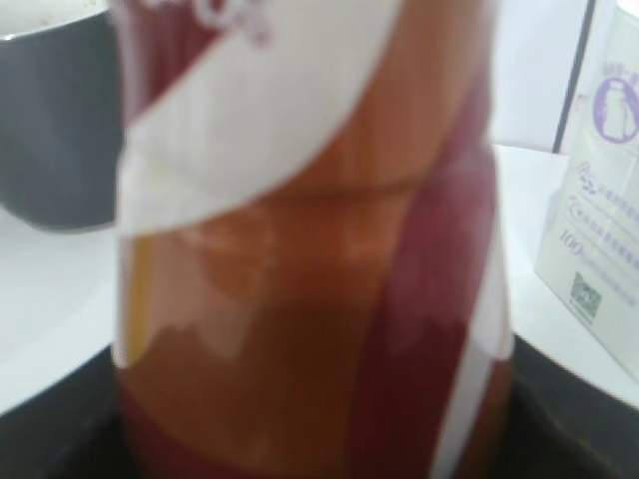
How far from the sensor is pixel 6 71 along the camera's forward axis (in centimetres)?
16.1

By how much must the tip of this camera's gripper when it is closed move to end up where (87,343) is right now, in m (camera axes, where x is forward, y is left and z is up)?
(0.036, 0.073, -0.013)

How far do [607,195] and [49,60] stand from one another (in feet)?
0.570

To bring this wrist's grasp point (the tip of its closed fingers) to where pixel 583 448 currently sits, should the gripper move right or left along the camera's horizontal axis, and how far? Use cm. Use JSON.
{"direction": "right", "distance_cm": 3.3}

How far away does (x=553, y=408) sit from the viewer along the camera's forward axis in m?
0.070

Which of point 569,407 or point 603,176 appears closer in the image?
point 569,407

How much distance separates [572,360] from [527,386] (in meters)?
0.068

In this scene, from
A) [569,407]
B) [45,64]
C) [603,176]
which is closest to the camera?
[569,407]

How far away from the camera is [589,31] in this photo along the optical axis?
0.663 ft

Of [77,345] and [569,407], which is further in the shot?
[77,345]

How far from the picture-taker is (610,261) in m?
0.125

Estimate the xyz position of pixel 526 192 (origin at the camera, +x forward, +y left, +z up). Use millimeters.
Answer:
(194, -81, 12)

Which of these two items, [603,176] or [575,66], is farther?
[575,66]

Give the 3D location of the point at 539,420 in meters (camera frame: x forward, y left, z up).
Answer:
(0.067, -0.029, -0.027)

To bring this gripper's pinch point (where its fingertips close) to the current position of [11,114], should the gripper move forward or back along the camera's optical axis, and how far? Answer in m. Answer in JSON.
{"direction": "forward", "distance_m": 0.049}

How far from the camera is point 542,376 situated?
0.079 meters

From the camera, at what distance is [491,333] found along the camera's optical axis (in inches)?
3.73

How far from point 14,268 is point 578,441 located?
0.646ft

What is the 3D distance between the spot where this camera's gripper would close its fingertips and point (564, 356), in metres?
0.069

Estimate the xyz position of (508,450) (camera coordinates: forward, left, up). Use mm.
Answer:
(74, -28, -34)

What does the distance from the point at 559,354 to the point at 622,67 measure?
2.96 inches

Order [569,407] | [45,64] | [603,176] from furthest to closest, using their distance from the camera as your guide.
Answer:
[45,64]
[603,176]
[569,407]

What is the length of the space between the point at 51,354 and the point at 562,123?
0.224 metres

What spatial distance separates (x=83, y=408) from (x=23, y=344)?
0.109 meters

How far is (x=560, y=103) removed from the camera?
0.721 feet

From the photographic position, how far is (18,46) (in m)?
0.160

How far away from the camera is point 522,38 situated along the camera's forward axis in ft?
0.693
